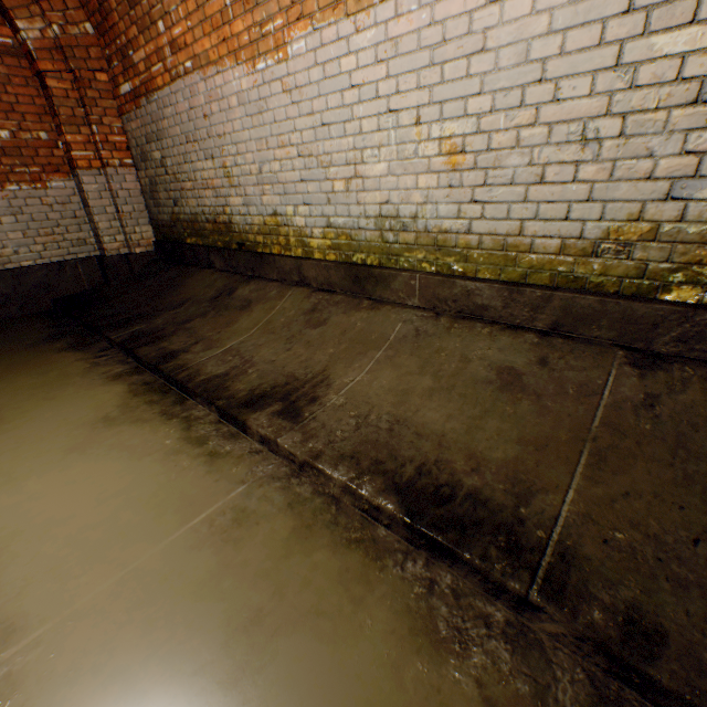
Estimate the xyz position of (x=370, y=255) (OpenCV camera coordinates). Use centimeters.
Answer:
(14, -79, 286)

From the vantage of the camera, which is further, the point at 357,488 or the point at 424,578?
the point at 357,488

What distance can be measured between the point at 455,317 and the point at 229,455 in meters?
1.64

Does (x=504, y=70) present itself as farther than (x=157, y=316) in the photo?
No

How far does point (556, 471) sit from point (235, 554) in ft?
4.51

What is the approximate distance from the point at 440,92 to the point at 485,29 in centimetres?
34

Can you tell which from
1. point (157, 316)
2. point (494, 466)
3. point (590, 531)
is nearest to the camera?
point (590, 531)

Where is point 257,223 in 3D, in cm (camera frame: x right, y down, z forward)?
(-99, -134, 365)

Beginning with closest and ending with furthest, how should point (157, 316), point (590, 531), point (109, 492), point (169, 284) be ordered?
point (590, 531) < point (109, 492) < point (157, 316) < point (169, 284)

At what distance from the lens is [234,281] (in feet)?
12.6

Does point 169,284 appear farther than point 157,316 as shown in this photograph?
Yes

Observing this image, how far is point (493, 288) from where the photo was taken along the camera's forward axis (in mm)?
2205

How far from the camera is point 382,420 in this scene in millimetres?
1921

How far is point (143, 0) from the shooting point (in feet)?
11.2

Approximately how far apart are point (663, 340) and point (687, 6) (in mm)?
1373

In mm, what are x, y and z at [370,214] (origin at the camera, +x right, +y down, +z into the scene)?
(132, -1066, 2719)

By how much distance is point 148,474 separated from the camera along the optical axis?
1862 millimetres

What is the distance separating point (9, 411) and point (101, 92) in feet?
13.7

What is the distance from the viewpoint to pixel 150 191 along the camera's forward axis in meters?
4.93

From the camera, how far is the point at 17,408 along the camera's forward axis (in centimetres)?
254

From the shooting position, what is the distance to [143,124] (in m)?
4.38

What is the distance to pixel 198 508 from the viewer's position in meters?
1.64

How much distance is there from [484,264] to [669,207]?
907mm
